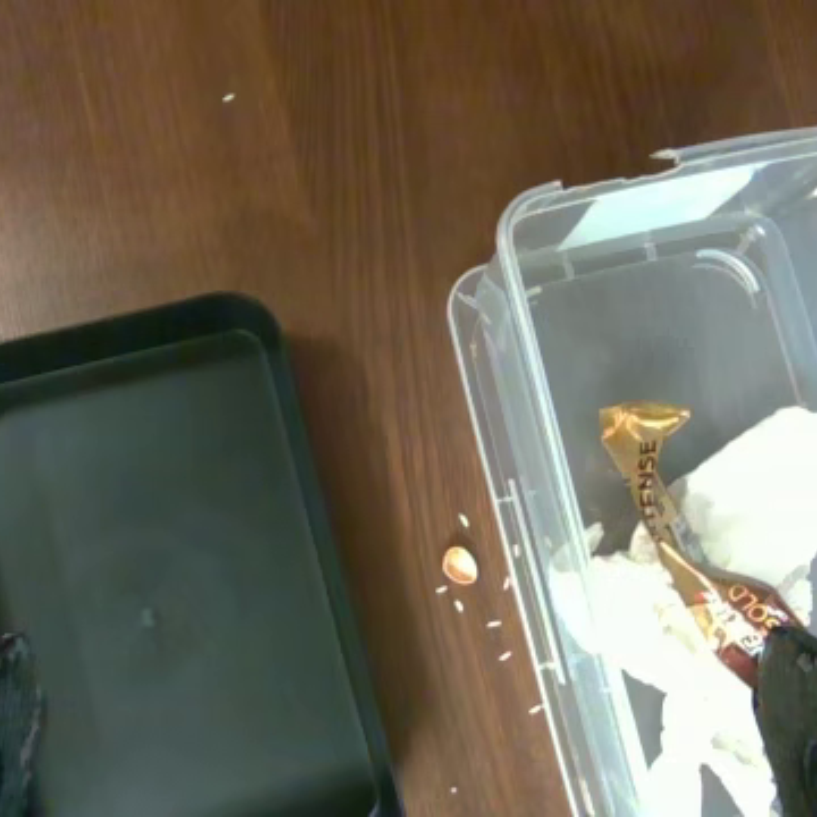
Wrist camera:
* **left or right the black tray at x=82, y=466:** Left
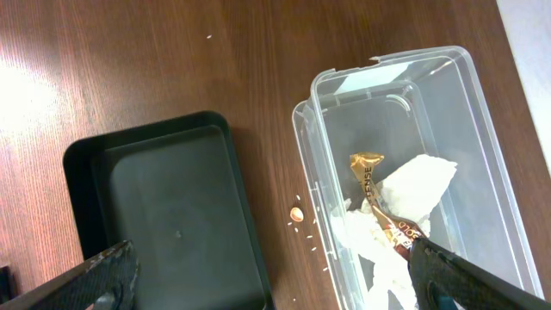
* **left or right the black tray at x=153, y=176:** Left
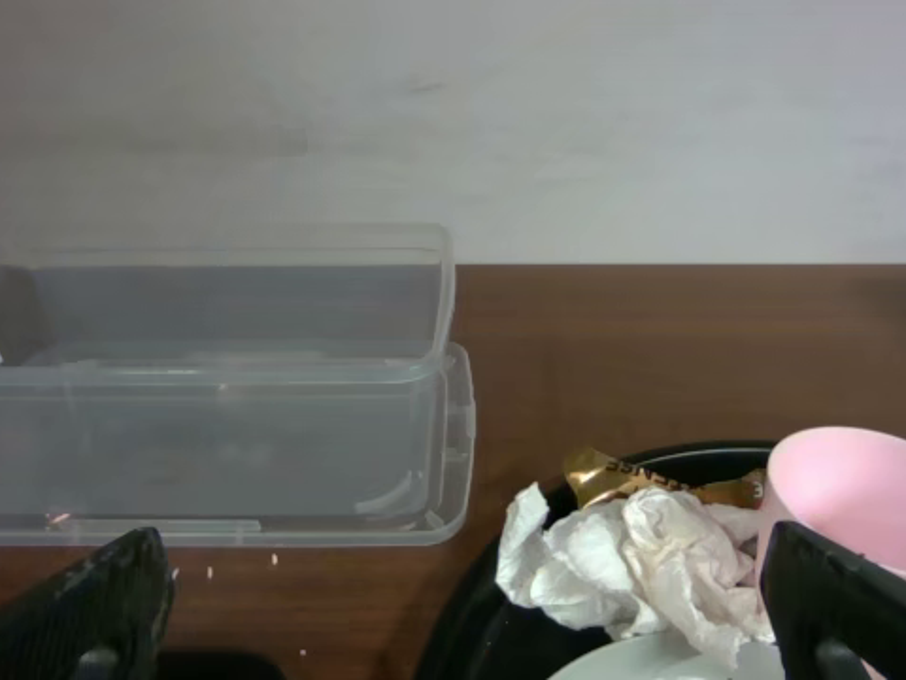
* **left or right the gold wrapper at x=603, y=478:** Right
